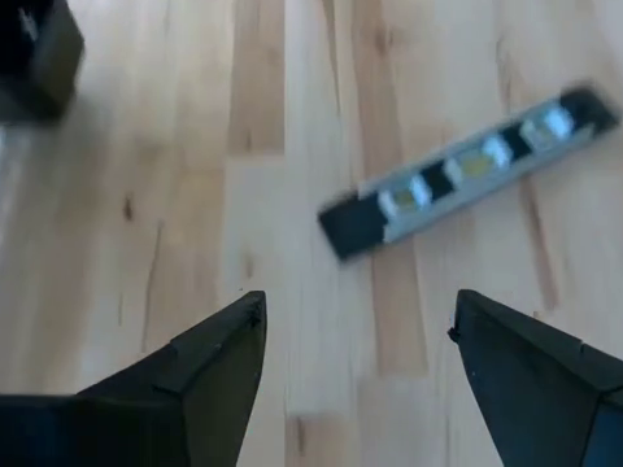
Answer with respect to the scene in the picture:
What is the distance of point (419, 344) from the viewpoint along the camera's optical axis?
0.838 feet

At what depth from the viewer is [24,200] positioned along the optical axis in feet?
1.053

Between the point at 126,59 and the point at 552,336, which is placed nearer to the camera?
the point at 552,336

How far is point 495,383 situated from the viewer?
0.085 metres

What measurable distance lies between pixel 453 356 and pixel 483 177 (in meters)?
0.120

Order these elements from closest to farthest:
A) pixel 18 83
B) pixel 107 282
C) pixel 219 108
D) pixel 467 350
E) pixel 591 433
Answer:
1. pixel 591 433
2. pixel 467 350
3. pixel 18 83
4. pixel 107 282
5. pixel 219 108

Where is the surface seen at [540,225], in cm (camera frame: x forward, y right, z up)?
(27.7, 15.5, 0.6)

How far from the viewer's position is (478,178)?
0.919 ft

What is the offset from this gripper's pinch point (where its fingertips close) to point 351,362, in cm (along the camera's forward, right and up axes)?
(14.7, 1.0, -5.9)

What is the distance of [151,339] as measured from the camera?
0.893 feet

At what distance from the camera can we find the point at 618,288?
0.256 metres

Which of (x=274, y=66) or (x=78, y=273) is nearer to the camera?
(x=78, y=273)

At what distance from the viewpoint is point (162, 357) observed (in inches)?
2.72

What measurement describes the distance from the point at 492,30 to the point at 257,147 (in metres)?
0.219

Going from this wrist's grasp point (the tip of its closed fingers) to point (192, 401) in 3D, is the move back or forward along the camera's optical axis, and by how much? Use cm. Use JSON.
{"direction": "back", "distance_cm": 4.8}

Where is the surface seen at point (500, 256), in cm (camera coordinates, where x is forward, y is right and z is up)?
(27.1, 12.5, -1.5)

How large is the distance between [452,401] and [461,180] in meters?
0.141

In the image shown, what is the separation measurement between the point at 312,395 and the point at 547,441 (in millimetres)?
197

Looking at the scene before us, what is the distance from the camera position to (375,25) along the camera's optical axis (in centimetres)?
35.5

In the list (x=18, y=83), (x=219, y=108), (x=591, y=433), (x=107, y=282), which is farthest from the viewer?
(x=219, y=108)

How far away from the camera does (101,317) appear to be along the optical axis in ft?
0.922

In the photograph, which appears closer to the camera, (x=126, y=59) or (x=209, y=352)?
(x=209, y=352)

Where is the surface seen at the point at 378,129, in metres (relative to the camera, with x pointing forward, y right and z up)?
(0.316, 0.051, 0.079)

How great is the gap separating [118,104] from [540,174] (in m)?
0.330

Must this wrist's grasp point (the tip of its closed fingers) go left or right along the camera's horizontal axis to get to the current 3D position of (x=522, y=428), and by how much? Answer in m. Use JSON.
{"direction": "right", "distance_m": 0.024}

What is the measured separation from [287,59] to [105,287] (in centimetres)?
22.5

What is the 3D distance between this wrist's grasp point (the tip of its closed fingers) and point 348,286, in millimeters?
165
